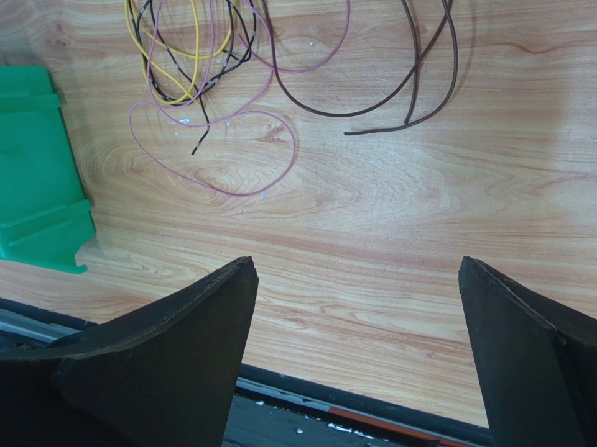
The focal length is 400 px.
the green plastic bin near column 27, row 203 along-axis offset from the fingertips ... 0.12 meters
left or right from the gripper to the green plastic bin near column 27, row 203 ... left
